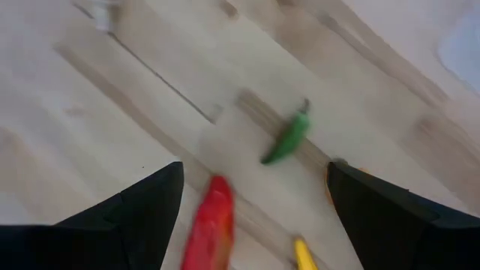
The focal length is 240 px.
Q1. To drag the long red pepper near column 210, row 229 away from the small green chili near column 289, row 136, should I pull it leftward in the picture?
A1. yes

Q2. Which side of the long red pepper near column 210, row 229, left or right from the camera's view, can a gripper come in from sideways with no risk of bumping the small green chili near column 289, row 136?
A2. left

